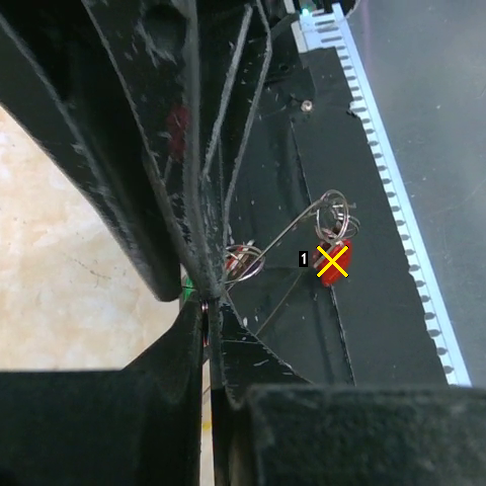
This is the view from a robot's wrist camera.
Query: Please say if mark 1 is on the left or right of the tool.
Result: right
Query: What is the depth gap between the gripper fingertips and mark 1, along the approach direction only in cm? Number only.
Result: 9.6
